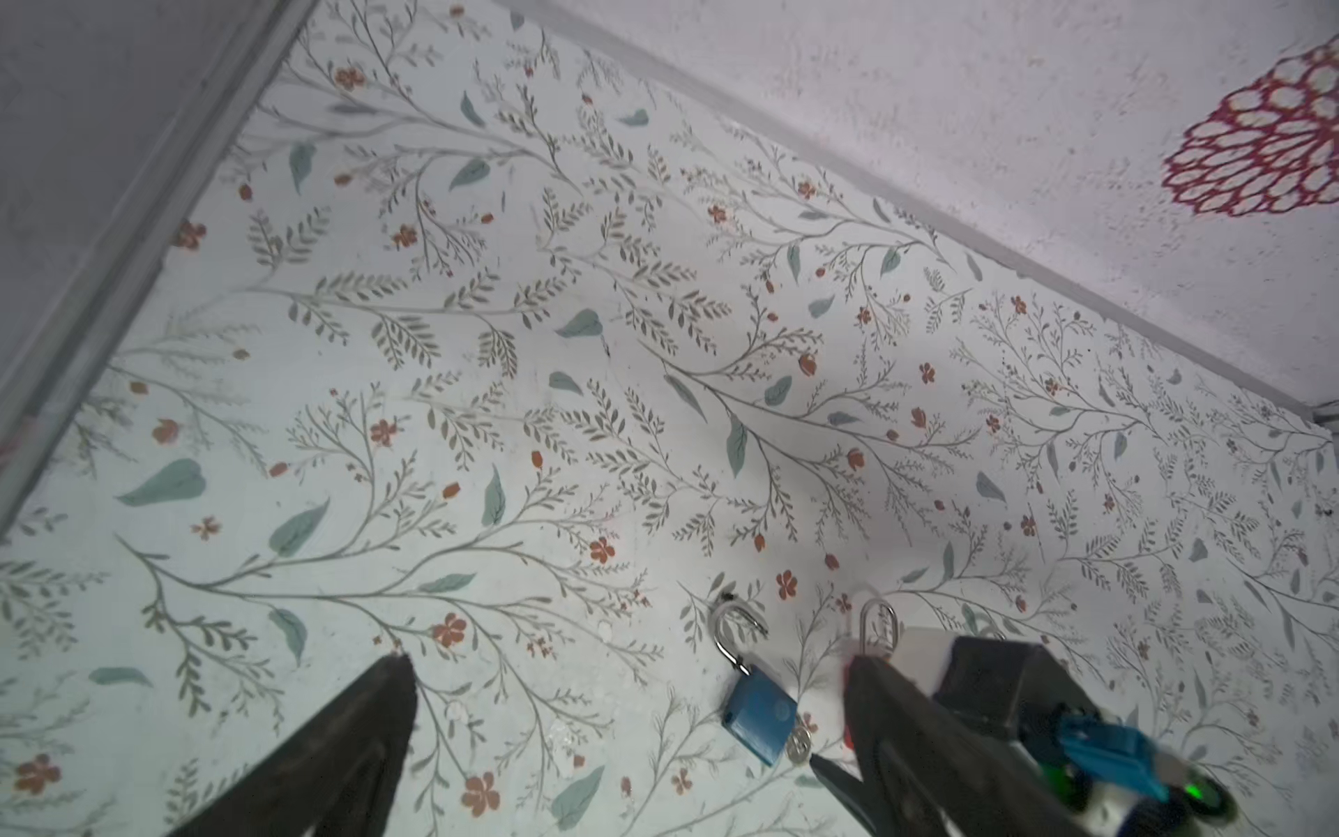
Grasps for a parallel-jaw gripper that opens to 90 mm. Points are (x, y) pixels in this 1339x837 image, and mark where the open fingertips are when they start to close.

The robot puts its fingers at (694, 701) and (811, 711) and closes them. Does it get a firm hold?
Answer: Yes

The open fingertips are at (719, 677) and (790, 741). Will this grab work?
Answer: Yes

